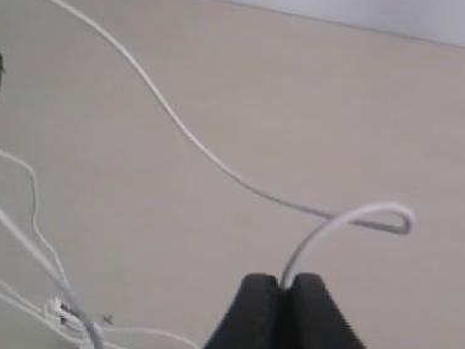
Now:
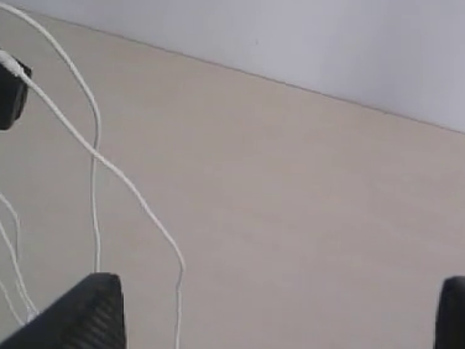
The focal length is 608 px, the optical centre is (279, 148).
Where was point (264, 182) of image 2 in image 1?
[277, 121]
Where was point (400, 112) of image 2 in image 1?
[418, 36]
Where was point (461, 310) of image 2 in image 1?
on the gripper
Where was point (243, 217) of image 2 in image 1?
[257, 159]
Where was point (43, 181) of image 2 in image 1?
[48, 135]
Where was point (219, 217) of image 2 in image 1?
[233, 160]
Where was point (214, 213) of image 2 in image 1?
[227, 157]
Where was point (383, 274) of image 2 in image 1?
[410, 208]
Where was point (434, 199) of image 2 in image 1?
[460, 127]
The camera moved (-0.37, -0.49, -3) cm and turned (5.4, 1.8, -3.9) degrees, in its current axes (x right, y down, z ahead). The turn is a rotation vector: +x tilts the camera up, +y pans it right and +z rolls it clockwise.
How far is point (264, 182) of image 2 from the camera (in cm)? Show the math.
In image 1: (277, 121)
Lens distortion: small
With the camera's turn undone = (277, 121) rotated by (-5.4, -1.8, 3.9) degrees = (258, 178)
Disparity in x = 258 - 264 = -6 px, too small to triangulate
Depth ≈ 54.9 cm
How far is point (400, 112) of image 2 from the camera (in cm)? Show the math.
In image 1: (418, 36)
Lens distortion: small
With the camera's turn undone = (418, 36) rotated by (-5.4, -1.8, 3.9) degrees = (402, 104)
Disparity in y = 104 - 112 = -8 px, too small to triangulate
Depth ≈ 63.4 cm
